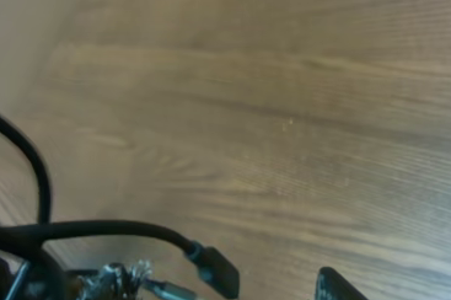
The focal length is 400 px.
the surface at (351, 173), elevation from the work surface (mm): 0
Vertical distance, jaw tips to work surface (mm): 250
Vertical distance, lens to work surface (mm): 332
